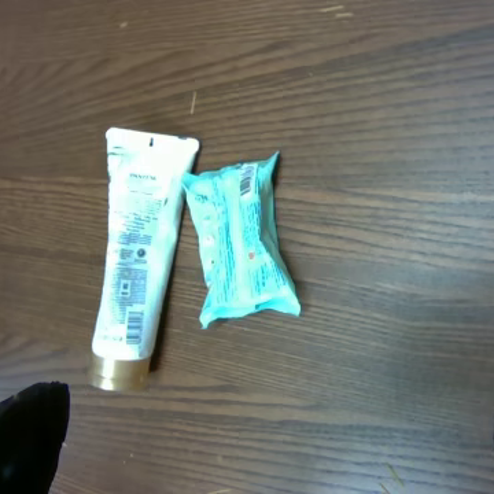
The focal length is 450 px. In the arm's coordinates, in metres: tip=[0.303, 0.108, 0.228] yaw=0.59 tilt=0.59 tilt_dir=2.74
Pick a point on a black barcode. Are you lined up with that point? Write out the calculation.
Black barcode: at (135, 316)
Where the gripper would land: (395, 311)
Gap right in the image ~ -0.193 m
Gap up in the image ~ -0.008 m
Image right, in the arm's axes = (cos(yaw), sin(yaw)) = (cos(0.59), sin(0.59)) = (0.831, 0.556)
Image up, in the arm's axes = (-sin(yaw), cos(yaw)) = (-0.556, 0.831)
Move = gap right * image right + gap up * image up = -0.193 * (0.831, 0.556) + (-0.008) * (-0.556, 0.831) = (-0.156, -0.114) m
New position = tip + move = (0.303, 0.108) + (-0.156, -0.114) = (0.147, -0.006) m
Length of the move = sqrt((-0.156)**2 + (-0.114)**2) = 0.193 m
Lined up (within 0.02 m)? 0.193 >= 0.02, so no
